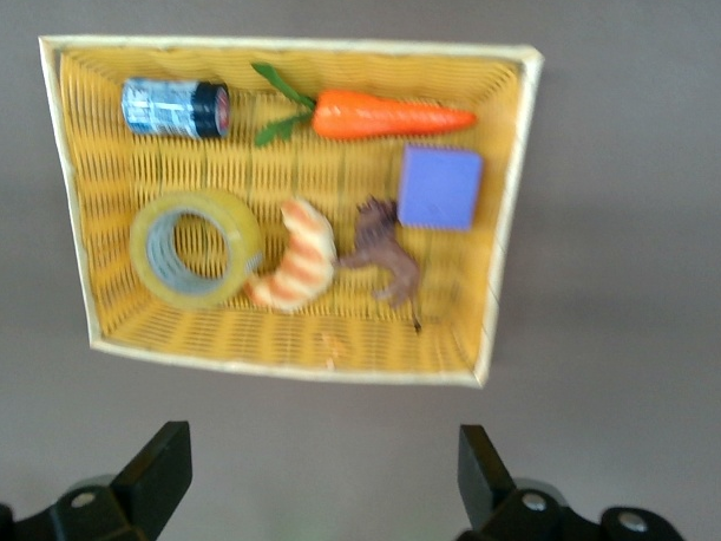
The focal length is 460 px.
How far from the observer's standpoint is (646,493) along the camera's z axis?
0.549 meters

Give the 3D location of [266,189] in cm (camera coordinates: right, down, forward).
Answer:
(-9.3, -7.9, 44.7)

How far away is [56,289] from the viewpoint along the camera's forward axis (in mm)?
497

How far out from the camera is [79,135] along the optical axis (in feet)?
1.284

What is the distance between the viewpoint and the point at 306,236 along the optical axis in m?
0.428

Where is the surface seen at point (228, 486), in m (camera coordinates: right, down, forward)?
(-0.168, 0.273, 0.577)

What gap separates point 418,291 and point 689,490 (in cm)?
42.1

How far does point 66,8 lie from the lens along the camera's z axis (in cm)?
40.5

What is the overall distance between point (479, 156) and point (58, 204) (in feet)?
1.377

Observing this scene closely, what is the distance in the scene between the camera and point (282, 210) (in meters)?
0.437

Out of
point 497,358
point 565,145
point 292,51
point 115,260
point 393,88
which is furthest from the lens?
point 497,358

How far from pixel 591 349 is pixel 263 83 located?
1.396 feet

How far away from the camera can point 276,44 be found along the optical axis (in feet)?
1.135

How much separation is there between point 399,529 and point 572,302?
1.194 ft

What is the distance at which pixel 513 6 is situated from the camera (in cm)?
38.9

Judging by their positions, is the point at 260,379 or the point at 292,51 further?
the point at 260,379

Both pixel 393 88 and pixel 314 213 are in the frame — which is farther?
pixel 314 213

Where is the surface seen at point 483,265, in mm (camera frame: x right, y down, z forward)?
(110, -5, 410)

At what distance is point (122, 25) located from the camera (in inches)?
16.02

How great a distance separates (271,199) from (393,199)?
0.120 meters

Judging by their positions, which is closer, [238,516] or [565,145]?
[565,145]

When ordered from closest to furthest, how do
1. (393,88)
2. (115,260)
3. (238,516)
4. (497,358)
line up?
(393,88) < (115,260) < (497,358) < (238,516)

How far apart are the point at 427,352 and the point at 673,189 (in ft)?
0.922
